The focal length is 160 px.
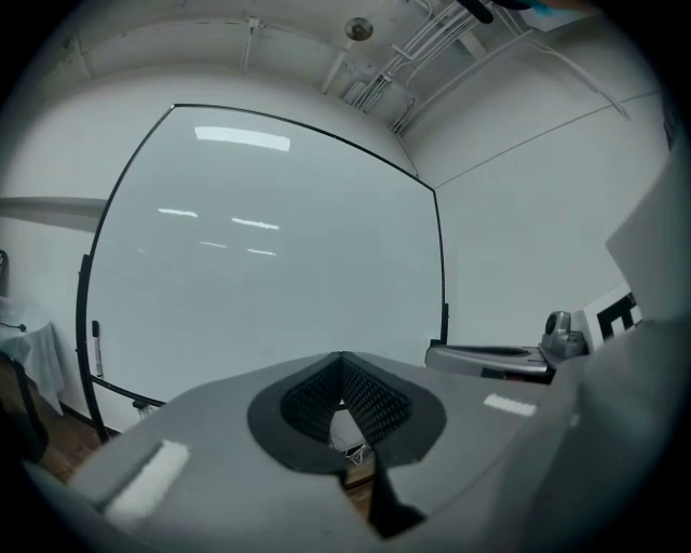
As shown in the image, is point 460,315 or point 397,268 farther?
point 460,315

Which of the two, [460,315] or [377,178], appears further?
[460,315]

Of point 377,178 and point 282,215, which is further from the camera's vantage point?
point 377,178

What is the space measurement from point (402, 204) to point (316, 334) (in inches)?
20.13

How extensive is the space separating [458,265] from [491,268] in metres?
0.222

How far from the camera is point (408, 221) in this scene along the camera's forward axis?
55.0 cm

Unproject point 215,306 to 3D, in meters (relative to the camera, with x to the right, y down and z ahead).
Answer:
(-0.253, 0.063, 0.268)

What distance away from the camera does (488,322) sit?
76.7 cm

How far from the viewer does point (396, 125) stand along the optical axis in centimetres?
133.3

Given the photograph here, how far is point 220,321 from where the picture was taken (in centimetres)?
27.0

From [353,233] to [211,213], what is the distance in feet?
1.133

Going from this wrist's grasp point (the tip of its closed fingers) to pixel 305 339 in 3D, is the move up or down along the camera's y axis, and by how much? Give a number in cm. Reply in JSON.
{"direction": "down", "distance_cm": 9.3}

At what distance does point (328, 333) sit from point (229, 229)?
32.0 centimetres

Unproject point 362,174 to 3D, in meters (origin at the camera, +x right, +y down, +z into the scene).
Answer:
(0.057, -0.323, 0.477)

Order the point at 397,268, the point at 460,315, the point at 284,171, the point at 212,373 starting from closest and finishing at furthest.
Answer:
1. the point at 212,373
2. the point at 284,171
3. the point at 397,268
4. the point at 460,315

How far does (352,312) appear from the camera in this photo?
1.335 feet

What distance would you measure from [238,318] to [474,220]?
51.71 inches

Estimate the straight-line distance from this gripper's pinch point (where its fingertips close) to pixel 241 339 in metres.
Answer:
0.288

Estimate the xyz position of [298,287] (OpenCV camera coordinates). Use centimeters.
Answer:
(-10.2, 3.0, 35.2)

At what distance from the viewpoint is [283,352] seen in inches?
12.59

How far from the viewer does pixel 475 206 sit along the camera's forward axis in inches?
34.64

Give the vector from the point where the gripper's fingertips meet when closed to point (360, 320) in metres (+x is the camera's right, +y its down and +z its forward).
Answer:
(0.033, 0.067, 0.306)

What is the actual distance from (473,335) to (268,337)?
1.122 metres

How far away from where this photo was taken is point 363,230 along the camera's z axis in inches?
17.73

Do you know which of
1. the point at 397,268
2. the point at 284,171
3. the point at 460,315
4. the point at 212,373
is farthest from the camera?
the point at 460,315

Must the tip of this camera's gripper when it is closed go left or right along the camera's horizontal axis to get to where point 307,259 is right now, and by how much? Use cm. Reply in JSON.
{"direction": "left", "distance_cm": 9.4}

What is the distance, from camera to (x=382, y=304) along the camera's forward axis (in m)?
0.455
